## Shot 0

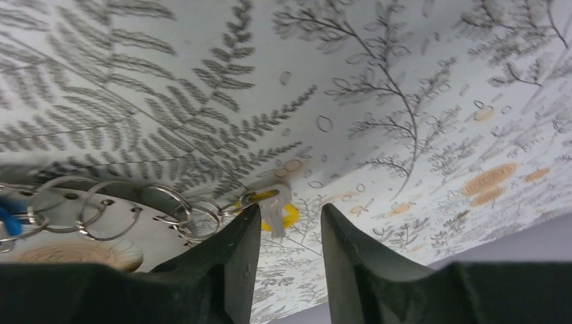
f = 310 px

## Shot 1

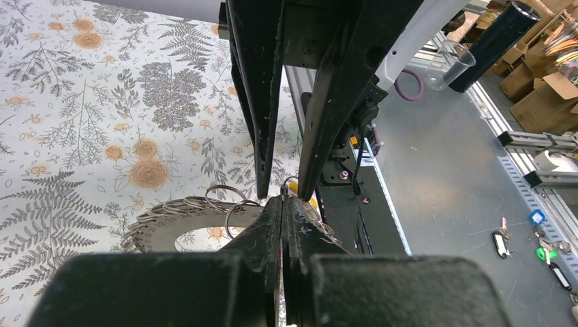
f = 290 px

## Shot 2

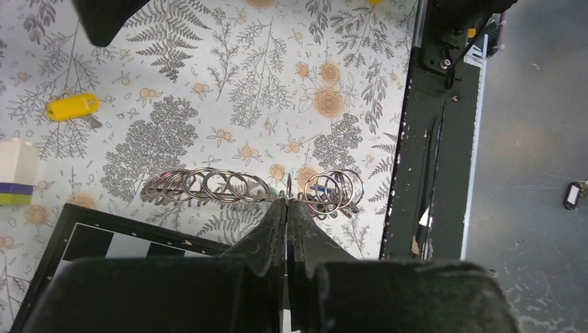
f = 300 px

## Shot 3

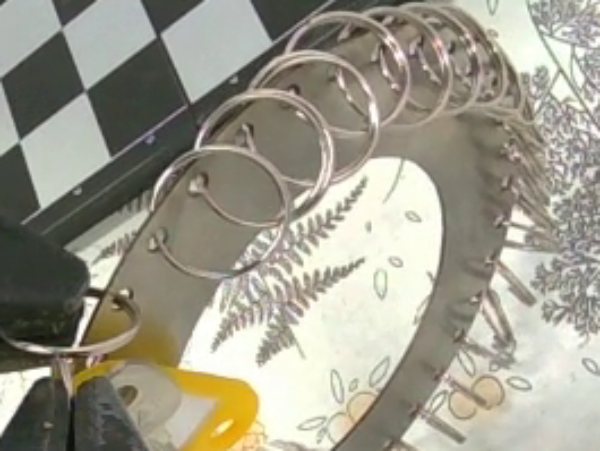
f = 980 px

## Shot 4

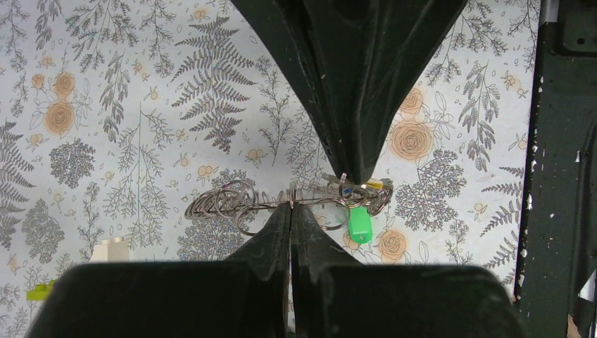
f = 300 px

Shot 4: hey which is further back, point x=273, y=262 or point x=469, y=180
Of point x=273, y=262 and point x=469, y=180, the camera is farther from point x=469, y=180.
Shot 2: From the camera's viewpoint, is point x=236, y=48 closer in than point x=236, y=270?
Nope
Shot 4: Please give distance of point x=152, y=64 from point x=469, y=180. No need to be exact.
Measured in 3D, the distance from point x=152, y=64 to point x=469, y=180 is 37cm.
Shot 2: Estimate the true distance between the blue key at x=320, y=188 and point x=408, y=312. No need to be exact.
In the real scene, the blue key at x=320, y=188 and point x=408, y=312 are separated by 35cm, point to point.
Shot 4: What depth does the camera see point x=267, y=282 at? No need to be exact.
The camera sees point x=267, y=282 at a depth of 4cm.
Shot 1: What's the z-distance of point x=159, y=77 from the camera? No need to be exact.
The range from the camera to point x=159, y=77 is 48cm.
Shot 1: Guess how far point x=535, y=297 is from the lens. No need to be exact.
The distance between the lens and point x=535, y=297 is 47cm.
